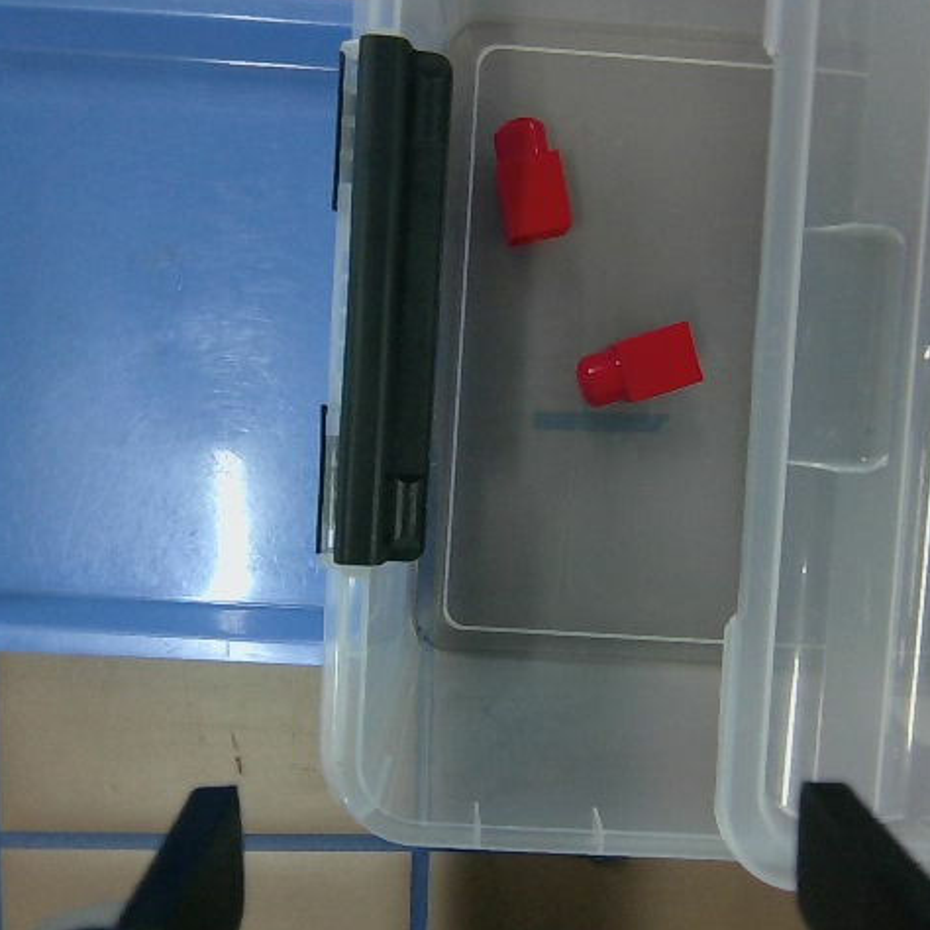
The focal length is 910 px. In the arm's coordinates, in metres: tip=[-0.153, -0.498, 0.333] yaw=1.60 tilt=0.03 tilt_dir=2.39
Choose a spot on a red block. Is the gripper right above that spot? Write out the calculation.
Red block: pixel (530, 167)
Spot straight below the gripper: (465, 520)
Offset right in the picture ≈ 0.032 m
Offset up in the picture ≈ 0.178 m
Picture right, in the arm's axes = (cos(yaw), sin(yaw)) = (cos(1.60), sin(1.60)) = (-0.029, 1.000)
Picture up, in the arm's axes = (-sin(yaw), cos(yaw)) = (-1.000, -0.029)
Move = offset right × picture right + offset up × picture up = 0.032 × (-0.029, 1.000) + 0.178 × (-1.000, -0.029) = (-0.179, 0.027) m
Goal = tip + move = (-0.153, -0.498) + (-0.179, 0.027) = (-0.332, -0.471) m
Length of the move = √((-0.179)² + 0.027²) = 0.181 m
Lined up (within 0.02 m)? 0.181 ≥ 0.02, so no
